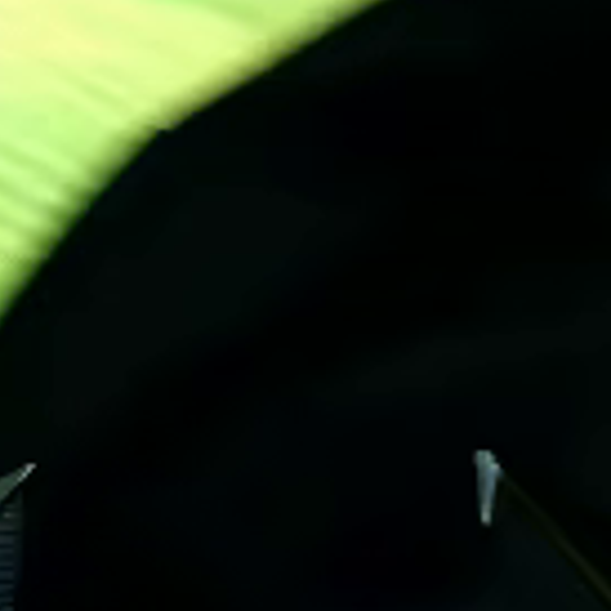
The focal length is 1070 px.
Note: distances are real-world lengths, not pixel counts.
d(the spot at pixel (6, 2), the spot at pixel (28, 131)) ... 0.9 inches
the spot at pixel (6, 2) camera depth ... 7.4 inches
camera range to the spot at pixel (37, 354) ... 8.4 inches
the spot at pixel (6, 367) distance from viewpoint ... 8.3 inches
